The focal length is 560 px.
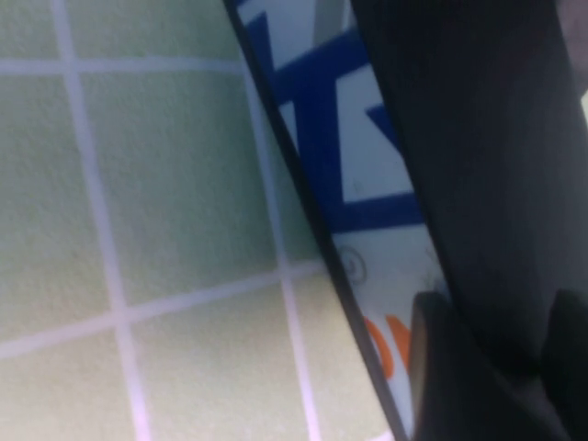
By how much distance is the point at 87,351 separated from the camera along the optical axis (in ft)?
0.344

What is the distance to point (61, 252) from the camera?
0.103 meters

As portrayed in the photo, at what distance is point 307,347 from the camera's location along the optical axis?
0.133 metres

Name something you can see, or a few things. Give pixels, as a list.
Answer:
- white strip [363, 184]
- black lid [478, 129]

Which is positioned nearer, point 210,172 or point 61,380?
point 61,380

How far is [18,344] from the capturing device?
0.323 feet

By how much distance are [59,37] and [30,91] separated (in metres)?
0.012

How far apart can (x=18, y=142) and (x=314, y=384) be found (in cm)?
8.2

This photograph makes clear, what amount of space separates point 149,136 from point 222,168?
0.057ft

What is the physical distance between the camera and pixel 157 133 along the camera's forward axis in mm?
116

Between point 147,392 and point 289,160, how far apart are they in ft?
0.199

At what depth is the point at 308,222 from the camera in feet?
0.446

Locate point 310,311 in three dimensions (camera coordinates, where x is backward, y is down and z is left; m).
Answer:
(-0.135, 0.019, -0.005)

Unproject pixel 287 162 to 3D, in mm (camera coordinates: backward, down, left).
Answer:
(-134, -17, 1)

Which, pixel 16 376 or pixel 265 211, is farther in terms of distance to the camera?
pixel 265 211

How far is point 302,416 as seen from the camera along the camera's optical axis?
0.428 ft

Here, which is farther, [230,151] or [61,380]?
[230,151]

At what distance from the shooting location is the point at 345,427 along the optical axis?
0.137m
